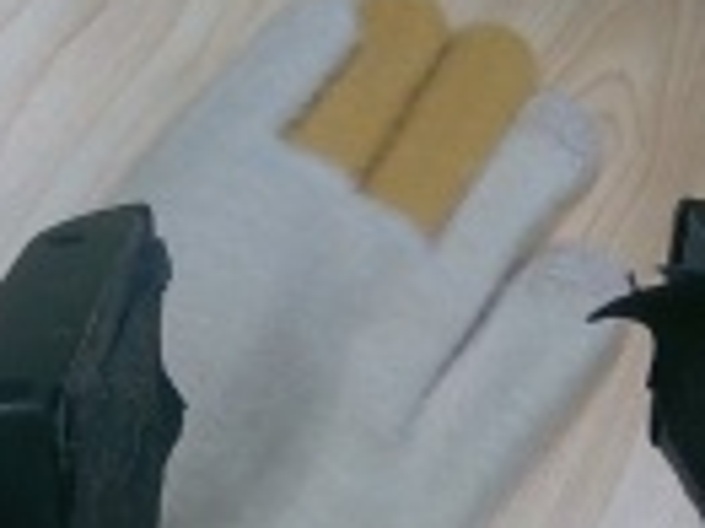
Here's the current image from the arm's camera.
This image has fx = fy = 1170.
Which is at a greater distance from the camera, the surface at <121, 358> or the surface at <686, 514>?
surface at <686, 514>

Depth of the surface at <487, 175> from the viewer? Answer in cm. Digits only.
25.0

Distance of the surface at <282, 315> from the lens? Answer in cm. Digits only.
21.7

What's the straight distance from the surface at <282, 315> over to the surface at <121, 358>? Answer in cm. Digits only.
12.6

